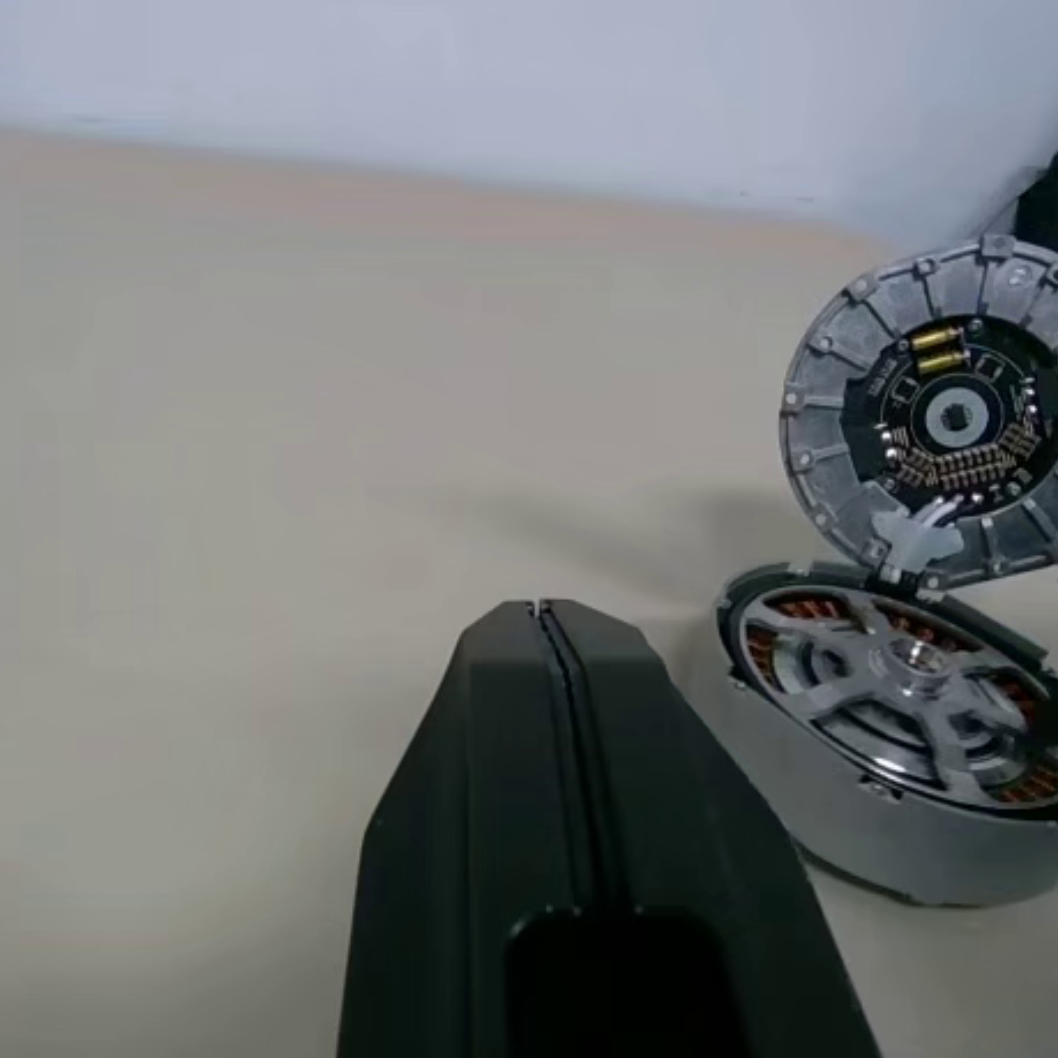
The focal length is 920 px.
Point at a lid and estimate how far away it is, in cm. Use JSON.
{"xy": [966, 402], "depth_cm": 22.2}
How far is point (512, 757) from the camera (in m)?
0.07
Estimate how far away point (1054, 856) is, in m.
0.18
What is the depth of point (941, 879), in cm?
18.7
